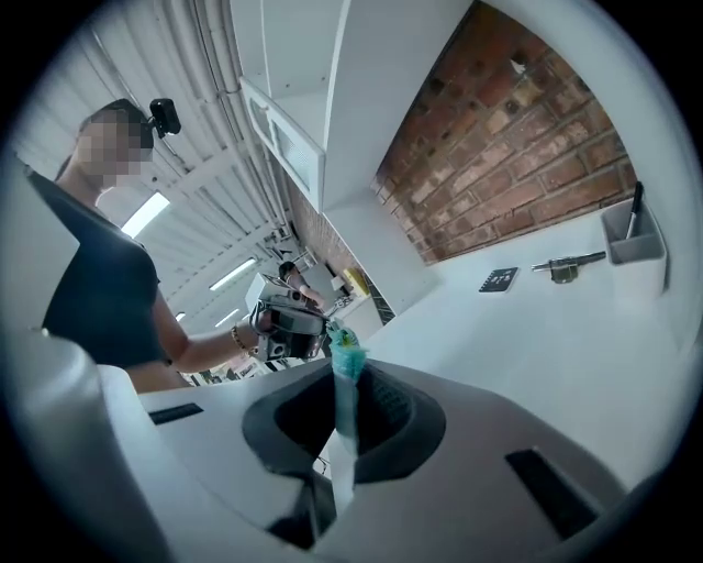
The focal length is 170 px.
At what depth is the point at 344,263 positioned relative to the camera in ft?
6.493

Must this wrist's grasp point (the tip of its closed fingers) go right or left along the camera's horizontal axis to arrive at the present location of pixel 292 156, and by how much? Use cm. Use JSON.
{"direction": "left", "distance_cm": 19.4}

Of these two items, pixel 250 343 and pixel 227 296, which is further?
pixel 227 296

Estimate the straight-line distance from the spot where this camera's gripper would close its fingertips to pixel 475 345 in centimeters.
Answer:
28.9

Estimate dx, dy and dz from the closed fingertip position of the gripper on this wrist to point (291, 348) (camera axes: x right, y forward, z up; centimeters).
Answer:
(-9.8, 16.6, -7.4)

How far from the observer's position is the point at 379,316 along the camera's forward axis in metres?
1.335

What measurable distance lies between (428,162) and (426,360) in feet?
1.852

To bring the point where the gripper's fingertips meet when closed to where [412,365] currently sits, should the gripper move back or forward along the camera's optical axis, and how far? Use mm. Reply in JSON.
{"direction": "forward", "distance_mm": 221}

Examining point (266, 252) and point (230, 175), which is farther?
point (266, 252)

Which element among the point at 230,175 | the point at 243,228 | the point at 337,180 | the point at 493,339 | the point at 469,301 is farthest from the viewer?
the point at 243,228

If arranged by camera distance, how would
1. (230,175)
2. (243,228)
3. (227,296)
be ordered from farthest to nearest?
(227,296)
(243,228)
(230,175)

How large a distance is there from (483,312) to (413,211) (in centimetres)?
48.4

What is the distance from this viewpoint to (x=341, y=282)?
2588 mm

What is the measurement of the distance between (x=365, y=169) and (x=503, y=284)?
0.538m

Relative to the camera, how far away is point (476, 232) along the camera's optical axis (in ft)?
1.476

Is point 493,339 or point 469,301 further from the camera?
point 469,301

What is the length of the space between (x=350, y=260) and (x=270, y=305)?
57.81 inches

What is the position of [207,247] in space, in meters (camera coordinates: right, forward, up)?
(-2.658, 2.471, 0.536)

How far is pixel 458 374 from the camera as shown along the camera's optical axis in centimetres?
22.6

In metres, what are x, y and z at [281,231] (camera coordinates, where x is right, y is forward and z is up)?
(-1.447, 3.267, 0.957)

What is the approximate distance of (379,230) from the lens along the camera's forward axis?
0.647 meters

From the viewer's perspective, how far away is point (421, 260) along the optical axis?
0.668 meters

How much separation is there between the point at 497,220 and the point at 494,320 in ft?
0.989

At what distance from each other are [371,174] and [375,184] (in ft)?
0.506

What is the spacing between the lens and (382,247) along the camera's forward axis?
64.0 centimetres

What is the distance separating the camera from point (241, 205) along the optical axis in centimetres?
227.4

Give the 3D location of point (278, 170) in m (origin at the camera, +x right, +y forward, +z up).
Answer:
(-0.912, 1.788, 1.343)
